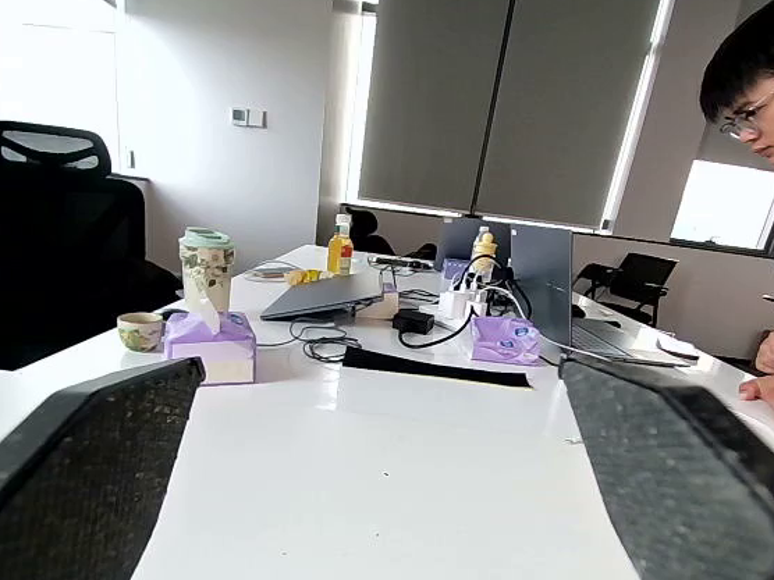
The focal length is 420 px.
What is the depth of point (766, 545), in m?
0.05
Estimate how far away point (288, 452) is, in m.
0.40
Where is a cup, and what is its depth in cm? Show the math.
Location: (141, 330)
Edge pixels: (140, 313), (140, 351)
Span in the image = 351 − 313 = 38 px
Actual span ≈ 5.2 cm
Depth = focal length × actual span ÷ span in the image = 420 × 5.2 ÷ 38 = 57.5 cm
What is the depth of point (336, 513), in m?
0.33
